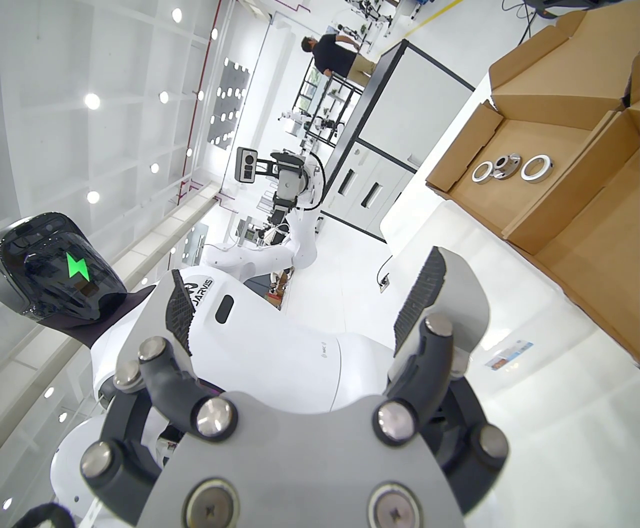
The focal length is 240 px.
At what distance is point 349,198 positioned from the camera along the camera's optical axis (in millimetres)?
1114

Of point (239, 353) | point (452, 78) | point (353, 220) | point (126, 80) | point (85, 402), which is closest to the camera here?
point (239, 353)

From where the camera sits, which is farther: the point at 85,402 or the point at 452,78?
the point at 85,402

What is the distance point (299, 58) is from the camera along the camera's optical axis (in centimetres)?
574.0

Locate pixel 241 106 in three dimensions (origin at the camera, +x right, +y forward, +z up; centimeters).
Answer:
(-171.7, 623.4, 397.0)

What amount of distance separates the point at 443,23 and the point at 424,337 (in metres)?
4.216

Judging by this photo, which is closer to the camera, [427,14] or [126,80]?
[427,14]

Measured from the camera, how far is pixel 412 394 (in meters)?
0.061

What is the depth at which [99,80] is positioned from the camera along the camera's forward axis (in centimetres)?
374.5

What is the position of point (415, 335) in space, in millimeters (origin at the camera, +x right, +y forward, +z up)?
(35, 77, -26)

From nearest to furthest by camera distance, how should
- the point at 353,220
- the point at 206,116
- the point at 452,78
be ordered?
1. the point at 452,78
2. the point at 353,220
3. the point at 206,116

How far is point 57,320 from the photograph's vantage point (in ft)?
1.388

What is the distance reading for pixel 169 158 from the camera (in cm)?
605.4

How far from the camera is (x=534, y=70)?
1.419 feet

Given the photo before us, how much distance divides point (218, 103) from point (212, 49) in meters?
1.251

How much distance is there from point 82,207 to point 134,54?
2.985 m

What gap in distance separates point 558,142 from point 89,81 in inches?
224.49

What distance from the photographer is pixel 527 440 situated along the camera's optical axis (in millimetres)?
273

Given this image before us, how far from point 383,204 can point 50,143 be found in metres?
5.064

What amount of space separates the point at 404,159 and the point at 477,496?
1.134 m

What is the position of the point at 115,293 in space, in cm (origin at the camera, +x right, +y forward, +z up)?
(-38.5, 47.9, -7.3)

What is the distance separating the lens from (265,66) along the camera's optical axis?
5.861m

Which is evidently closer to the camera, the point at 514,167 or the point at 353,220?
the point at 514,167
